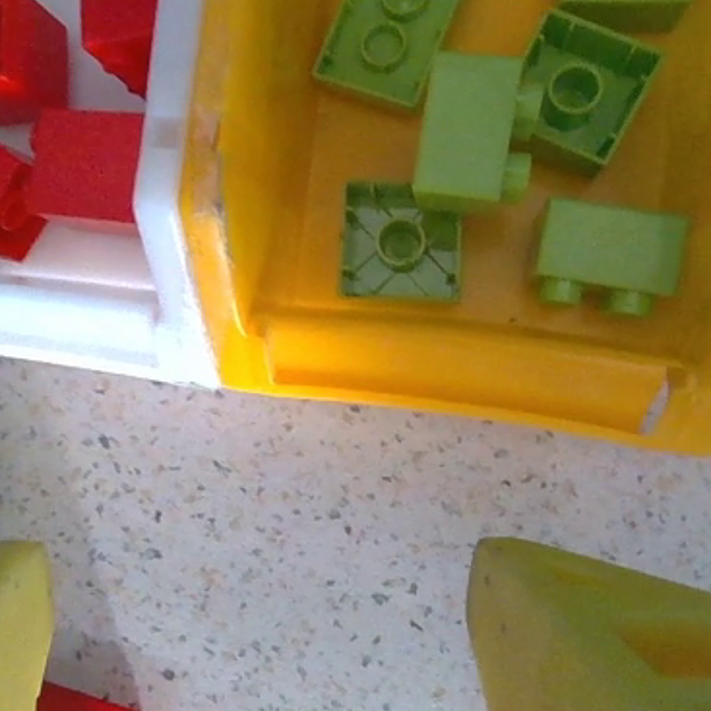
Measured sideways from the fingers, the position of the yellow bin at (458, 363) is 4.8 cm right.
Along where the gripper points, the separation between its tips and the yellow bin at (458, 363) is 8.4 cm.
